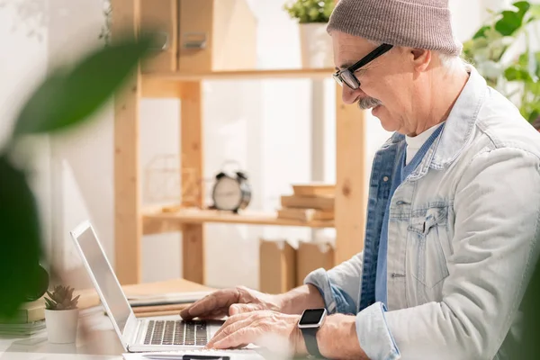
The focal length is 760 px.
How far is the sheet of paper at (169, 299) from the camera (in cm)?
168.6
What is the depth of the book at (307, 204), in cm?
299.2
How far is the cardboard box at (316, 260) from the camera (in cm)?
301.6
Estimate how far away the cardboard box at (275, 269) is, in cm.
306.4
